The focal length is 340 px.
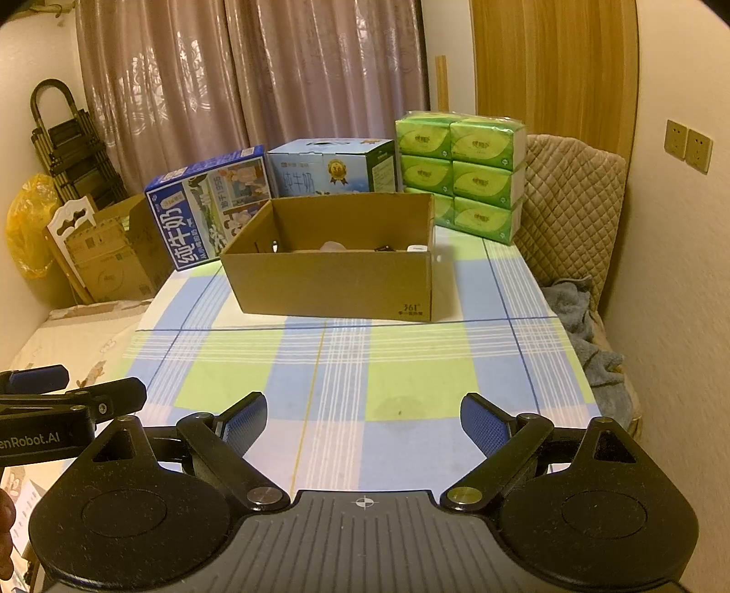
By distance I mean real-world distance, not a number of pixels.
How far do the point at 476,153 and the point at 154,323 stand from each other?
717 millimetres

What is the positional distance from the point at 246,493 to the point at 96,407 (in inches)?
4.58

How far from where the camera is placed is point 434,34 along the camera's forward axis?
0.903 meters

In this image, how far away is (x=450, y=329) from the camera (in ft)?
1.663

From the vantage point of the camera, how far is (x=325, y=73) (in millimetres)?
1240

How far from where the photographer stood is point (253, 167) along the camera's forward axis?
0.629m

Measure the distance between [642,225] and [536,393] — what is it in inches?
28.15

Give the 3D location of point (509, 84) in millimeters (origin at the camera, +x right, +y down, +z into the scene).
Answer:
(342, -545, 617)

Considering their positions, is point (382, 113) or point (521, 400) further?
point (382, 113)

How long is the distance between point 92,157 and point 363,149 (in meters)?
1.856

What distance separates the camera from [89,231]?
1.013 m

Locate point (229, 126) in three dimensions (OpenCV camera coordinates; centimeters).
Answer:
(-67.7, -94.6, 142.0)

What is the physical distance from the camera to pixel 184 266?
28.55 inches

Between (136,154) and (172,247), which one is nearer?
(172,247)

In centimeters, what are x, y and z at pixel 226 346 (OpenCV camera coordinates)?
(-23.0, 5.2, 53.3)

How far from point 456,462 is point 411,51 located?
5.106ft

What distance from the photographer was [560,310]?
0.816 metres

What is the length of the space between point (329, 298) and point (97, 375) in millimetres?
927

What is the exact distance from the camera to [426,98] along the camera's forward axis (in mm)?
1287

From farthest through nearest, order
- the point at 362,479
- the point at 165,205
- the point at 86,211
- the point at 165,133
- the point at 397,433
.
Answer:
the point at 165,133
the point at 86,211
the point at 165,205
the point at 397,433
the point at 362,479

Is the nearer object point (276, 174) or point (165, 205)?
point (165, 205)

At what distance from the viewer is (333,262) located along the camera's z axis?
474 mm

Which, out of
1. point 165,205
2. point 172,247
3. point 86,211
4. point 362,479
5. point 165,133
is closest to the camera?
point 362,479
